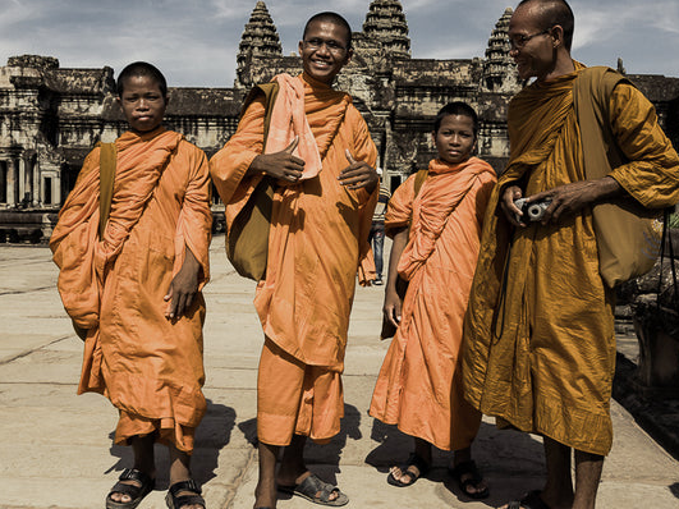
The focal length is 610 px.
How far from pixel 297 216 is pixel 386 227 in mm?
698

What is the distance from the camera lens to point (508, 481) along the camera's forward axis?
2.47 meters

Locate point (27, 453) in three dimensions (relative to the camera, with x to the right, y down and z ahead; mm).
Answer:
(-1329, 847, 2646)

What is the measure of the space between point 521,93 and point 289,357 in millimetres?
1251

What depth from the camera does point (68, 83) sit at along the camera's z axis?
2602 cm

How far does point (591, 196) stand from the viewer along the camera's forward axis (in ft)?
6.19

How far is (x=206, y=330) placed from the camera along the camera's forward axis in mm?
5495

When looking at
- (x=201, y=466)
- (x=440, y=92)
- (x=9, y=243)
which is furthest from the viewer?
(x=440, y=92)

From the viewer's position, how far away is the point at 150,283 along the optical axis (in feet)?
7.40

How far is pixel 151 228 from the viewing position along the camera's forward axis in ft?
7.51

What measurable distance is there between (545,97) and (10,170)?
88.2 ft

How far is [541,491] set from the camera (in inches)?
86.3

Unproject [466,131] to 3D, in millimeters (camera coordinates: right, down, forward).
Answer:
(539, -525, 2584)

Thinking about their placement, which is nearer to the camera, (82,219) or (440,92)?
(82,219)

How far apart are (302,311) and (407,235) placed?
746 mm

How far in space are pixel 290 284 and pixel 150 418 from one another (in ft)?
2.26

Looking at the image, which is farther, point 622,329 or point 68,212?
point 622,329

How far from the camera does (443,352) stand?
241 cm

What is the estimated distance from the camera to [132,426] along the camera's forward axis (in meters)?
2.21

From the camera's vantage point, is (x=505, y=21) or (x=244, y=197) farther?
(x=505, y=21)

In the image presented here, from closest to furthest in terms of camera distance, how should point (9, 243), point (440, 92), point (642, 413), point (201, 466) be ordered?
point (201, 466) → point (642, 413) → point (9, 243) → point (440, 92)

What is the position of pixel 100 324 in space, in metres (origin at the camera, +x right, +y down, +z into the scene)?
(-0.89, 0.26, 2.29)

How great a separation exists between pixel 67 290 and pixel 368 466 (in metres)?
1.40
